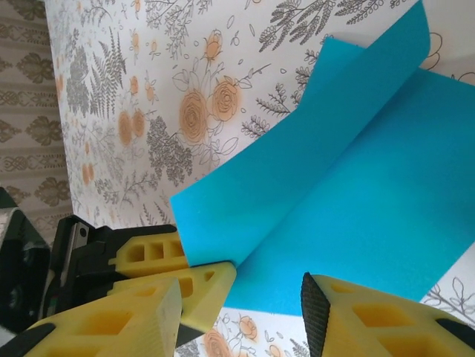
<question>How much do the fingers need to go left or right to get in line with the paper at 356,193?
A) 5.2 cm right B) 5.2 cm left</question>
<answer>A</answer>
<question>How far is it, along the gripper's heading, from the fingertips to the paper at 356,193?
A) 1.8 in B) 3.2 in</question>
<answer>A</answer>
